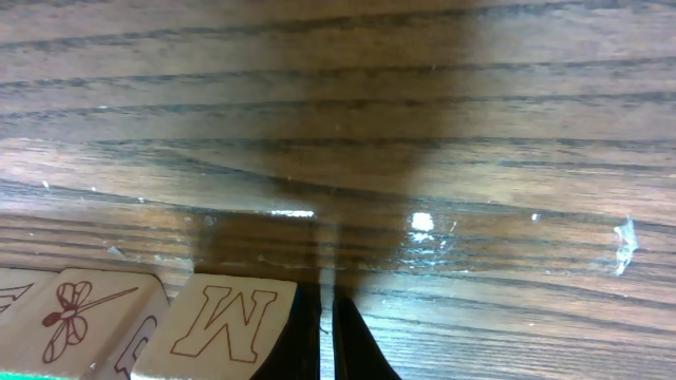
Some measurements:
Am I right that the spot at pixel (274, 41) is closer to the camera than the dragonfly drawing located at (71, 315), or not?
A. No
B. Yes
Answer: B. Yes
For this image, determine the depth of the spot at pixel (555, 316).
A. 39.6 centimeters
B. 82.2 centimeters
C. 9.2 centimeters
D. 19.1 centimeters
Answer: C. 9.2 centimeters
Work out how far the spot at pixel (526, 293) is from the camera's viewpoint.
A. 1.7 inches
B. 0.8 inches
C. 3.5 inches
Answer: C. 3.5 inches
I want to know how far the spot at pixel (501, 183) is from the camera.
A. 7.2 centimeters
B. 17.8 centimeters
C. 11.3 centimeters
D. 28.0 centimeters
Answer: A. 7.2 centimeters
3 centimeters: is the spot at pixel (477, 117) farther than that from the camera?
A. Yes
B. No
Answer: A. Yes
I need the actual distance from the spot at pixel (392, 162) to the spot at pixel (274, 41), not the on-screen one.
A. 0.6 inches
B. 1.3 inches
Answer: B. 1.3 inches
